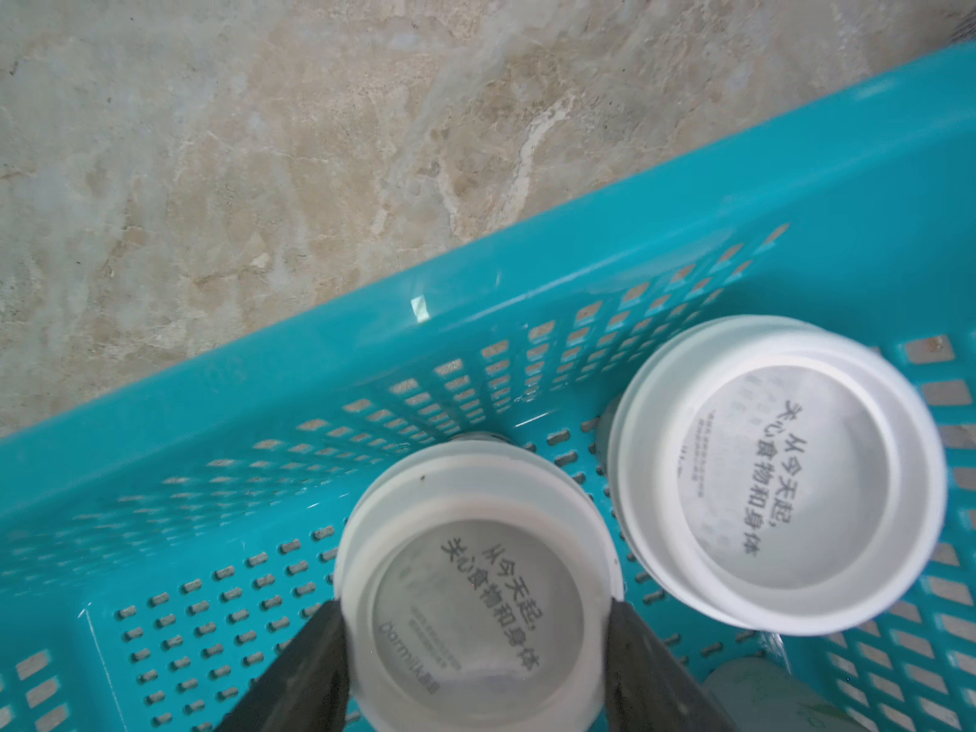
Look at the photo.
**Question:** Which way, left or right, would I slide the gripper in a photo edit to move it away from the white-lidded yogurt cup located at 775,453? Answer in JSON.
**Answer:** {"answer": "left"}

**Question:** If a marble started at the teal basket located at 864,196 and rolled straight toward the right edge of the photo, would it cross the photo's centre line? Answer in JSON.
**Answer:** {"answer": "no"}

